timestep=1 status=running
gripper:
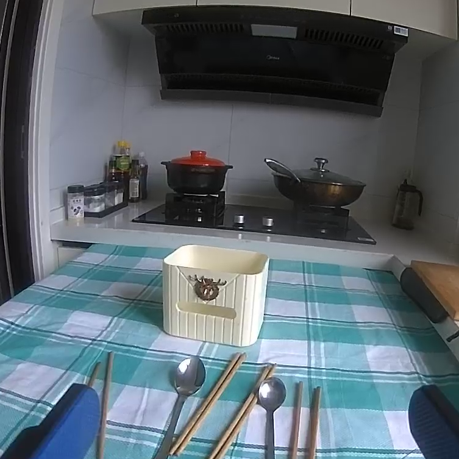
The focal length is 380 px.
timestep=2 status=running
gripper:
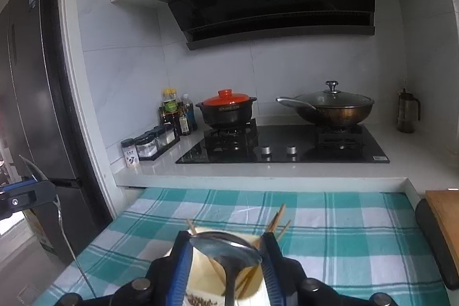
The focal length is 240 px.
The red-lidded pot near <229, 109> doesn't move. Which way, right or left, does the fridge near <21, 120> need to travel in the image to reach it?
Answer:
right
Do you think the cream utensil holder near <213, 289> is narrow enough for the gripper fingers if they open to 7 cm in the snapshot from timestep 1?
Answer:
No.
